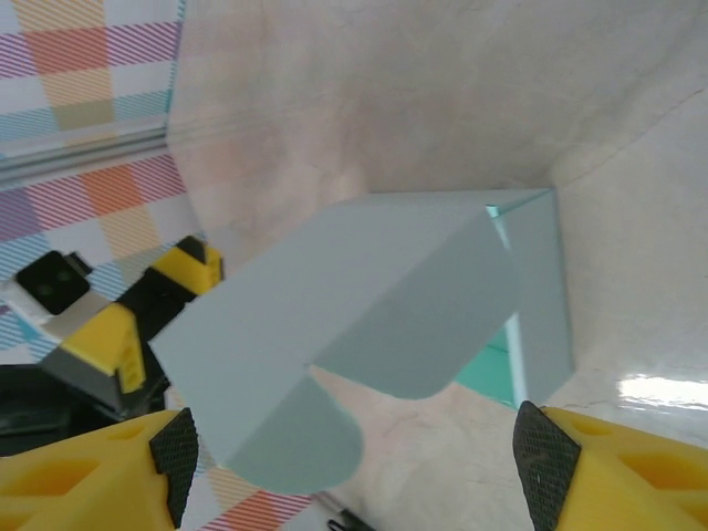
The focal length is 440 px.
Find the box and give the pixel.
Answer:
(365, 299)

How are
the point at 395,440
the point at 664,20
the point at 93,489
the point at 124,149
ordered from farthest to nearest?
the point at 124,149, the point at 395,440, the point at 664,20, the point at 93,489

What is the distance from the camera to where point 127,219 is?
2.737ft

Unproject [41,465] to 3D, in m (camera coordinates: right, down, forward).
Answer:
(-0.049, 0.032, 0.069)

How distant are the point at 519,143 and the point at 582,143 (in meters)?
0.031

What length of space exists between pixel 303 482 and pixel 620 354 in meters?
0.155

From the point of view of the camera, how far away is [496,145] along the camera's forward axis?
218mm

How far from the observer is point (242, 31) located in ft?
1.320

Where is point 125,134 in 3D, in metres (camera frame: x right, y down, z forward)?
(-0.423, -0.251, 0.818)

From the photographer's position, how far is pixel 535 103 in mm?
193

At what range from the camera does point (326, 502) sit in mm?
788

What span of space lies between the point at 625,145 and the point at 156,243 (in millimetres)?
837

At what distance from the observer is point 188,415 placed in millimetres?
90

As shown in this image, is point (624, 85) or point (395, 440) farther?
point (395, 440)

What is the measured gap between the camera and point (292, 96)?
0.369m

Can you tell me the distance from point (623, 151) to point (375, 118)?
0.159 metres

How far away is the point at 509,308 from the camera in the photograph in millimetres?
187

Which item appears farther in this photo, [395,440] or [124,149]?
[124,149]
